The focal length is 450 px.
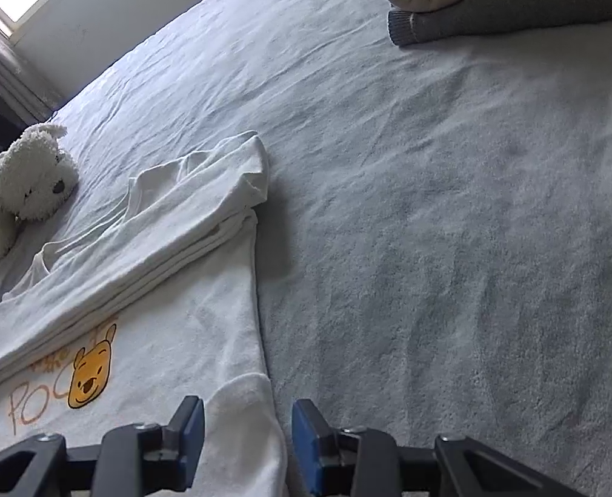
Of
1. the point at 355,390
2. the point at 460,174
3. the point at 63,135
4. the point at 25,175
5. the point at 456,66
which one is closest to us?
the point at 355,390

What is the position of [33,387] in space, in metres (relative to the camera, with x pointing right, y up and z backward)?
(-0.214, -0.107, -0.297)

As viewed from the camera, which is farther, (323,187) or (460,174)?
(323,187)

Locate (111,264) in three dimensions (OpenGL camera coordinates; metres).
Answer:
(-0.157, -0.011, -0.342)

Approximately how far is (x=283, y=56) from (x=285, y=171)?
23.5 cm

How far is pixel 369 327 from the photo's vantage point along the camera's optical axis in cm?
19.2

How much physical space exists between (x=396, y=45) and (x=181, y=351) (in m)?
0.308

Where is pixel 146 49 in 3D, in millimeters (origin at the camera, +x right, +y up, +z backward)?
(-434, 584, -1148)

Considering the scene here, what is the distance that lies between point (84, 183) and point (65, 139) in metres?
0.426

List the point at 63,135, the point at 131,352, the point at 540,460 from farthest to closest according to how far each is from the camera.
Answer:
the point at 63,135 → the point at 131,352 → the point at 540,460

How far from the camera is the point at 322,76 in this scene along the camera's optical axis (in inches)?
15.56

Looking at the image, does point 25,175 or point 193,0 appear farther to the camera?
point 193,0

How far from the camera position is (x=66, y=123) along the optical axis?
1087 millimetres

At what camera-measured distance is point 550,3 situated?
0.880 feet

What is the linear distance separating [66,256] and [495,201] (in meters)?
0.409

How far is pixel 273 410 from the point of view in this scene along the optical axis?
16.9 centimetres

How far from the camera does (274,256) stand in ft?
0.847

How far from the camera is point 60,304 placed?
0.347 metres

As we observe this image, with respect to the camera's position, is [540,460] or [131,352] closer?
[540,460]

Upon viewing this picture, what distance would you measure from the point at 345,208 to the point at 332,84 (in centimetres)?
16.9

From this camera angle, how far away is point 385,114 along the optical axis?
0.306 metres

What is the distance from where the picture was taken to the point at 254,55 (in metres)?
0.547

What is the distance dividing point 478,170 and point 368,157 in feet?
0.263
